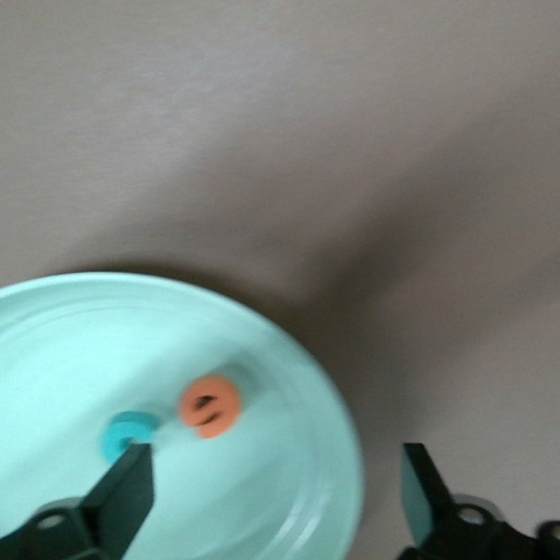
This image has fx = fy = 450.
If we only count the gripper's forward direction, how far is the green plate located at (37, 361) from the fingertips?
2.0 cm
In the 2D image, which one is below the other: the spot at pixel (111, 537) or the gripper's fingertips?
the spot at pixel (111, 537)
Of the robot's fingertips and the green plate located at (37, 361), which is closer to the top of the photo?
the green plate located at (37, 361)
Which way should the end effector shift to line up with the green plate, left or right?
left
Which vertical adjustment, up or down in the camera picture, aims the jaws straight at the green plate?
up
